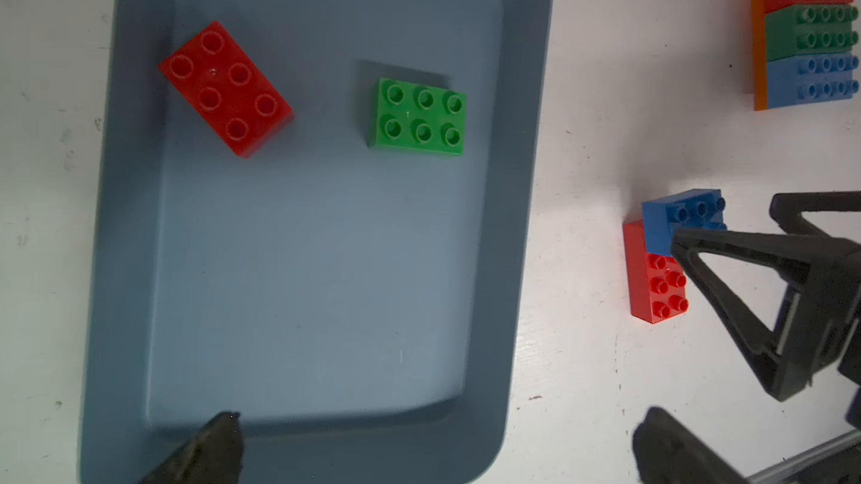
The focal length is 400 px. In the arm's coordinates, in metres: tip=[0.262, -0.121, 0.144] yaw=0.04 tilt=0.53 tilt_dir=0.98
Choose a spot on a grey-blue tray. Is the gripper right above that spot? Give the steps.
Grey-blue tray: pixel (311, 285)
Going straight down, the gripper lands at: (363, 286)
Error right in the image ~ -0.028 m
Error up in the image ~ 0.003 m
Image right, in the arm's axes = (cos(yaw), sin(yaw)) = (cos(0.04), sin(0.04)) = (0.999, 0.040)
Image up, in the arm's axes = (-sin(yaw), cos(yaw)) = (-0.040, 0.999)
Move = error right * image right + error up * image up = -0.028 * (0.999, 0.040) + 0.003 * (-0.040, 0.999) = (-0.028, 0.002) m
New position = tip + move = (0.262, -0.121) + (-0.028, 0.002) = (0.234, -0.119) m
Length of the move = sqrt((-0.028)**2 + 0.002**2) = 0.028 m
Lined up (within 0.02 m)? 0.028 >= 0.02, so no
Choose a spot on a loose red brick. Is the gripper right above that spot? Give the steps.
Loose red brick: pixel (225, 87)
Going straight down, the gripper lands at: (363, 286)
Error right in the image ~ -0.063 m
Error up in the image ~ 0.095 m
Image right, in the arm's axes = (cos(yaw), sin(yaw)) = (cos(0.04), sin(0.04)) = (0.999, 0.040)
Image up, in the arm's axes = (-sin(yaw), cos(yaw)) = (-0.040, 0.999)
Move = error right * image right + error up * image up = -0.063 * (0.999, 0.040) + 0.095 * (-0.040, 0.999) = (-0.067, 0.092) m
New position = tip + move = (0.262, -0.121) + (-0.067, 0.092) = (0.195, -0.029) m
Length of the move = sqrt((-0.067)**2 + 0.092**2) = 0.114 m
Lined up (within 0.02 m)? 0.114 >= 0.02, so no
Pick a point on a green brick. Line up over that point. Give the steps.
Green brick: pixel (420, 117)
Going straight down, the gripper lands at: (363, 286)
Error right in the image ~ 0.027 m
Error up in the image ~ 0.087 m
Image right, in the arm's axes = (cos(yaw), sin(yaw)) = (cos(0.04), sin(0.04)) = (0.999, 0.040)
Image up, in the arm's axes = (-sin(yaw), cos(yaw)) = (-0.040, 0.999)
Move = error right * image right + error up * image up = 0.027 * (0.999, 0.040) + 0.087 * (-0.040, 0.999) = (0.023, 0.088) m
New position = tip + move = (0.262, -0.121) + (0.023, 0.088) = (0.285, -0.033) m
Length of the move = sqrt(0.023**2 + 0.088**2) = 0.091 m
Lined up to begin with (within 0.02 m)? 0.091 >= 0.02, so no
